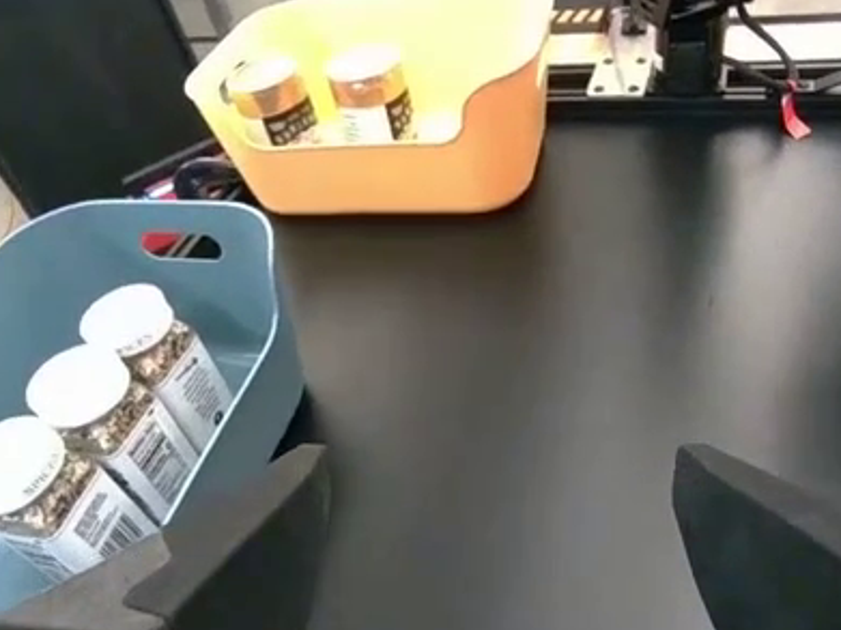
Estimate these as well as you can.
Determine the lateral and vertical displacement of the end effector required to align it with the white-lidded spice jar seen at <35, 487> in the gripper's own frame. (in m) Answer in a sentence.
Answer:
The gripper should go 0.191 meters to the left and 0.107 meters down.
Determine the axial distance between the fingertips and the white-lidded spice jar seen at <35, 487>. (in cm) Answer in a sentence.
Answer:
Along the gripper's pointing direction, the white-lidded spice jar seen at <35, 487> lies ahead of the fingertips by 17.2 centimeters.
